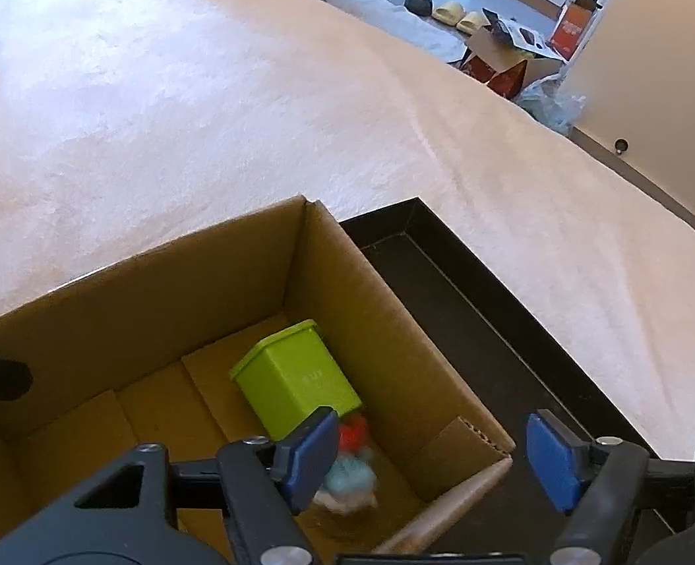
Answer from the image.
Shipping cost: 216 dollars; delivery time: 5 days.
Q1. In terms of distance from the camera, by what margin does the black tray at 483,312 exceed the green container at 300,385? Report lengths in inches. Tell me briefly.
A1. Depth difference is 4.5 inches.

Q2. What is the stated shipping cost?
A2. 216 dollars

Q3. Am I right that the spot at pixel 263,135 is closer to the camera than the spot at pixel 279,313, or not? Return a boolean.
A3. False

Q4. Estimate depth: the spot at pixel 445,16. Report lengths in inches. Tell me briefly.
A4. Around 68.1 inches.

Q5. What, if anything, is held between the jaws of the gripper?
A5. Nothing

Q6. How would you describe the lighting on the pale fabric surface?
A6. The pale fabric is brightly lit, particularly towards the upper left.

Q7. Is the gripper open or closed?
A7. The gripper is open.

